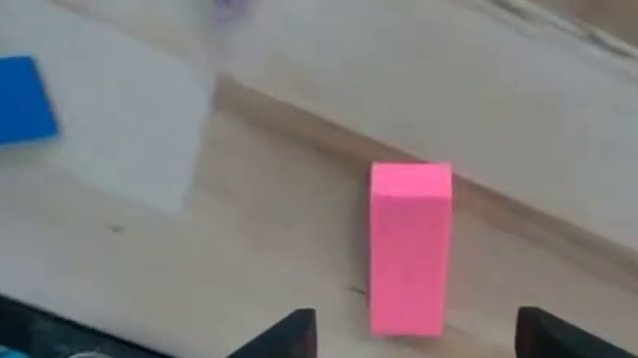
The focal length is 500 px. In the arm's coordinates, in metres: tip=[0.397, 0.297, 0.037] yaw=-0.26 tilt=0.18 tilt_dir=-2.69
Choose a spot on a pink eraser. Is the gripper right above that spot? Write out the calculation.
Pink eraser: at (411, 248)
Where the gripper would land: (430, 260)
Error right in the image ≈ -0.006 m
Error up in the image ≈ 0.003 m
Image right, in the arm's axes = (cos(yaw), sin(yaw)) = (cos(-0.26), sin(-0.26)) = (0.966, -0.257)
Image up, in the arm's axes = (-sin(yaw), cos(yaw)) = (0.257, 0.966)
Move = error right * image right + error up * image up = -0.006 * (0.966, -0.257) + 0.003 * (0.257, 0.966) = (-0.005, 0.004) m
Target = tip + move = (0.397, 0.297) + (-0.005, 0.004) = (0.392, 0.301) m
Distance to move = sqrt((-0.005)^2 + 0.004^2) = 0.006 m
Lined up (within 0.02 m)? 0.006 < 0.02, so yes
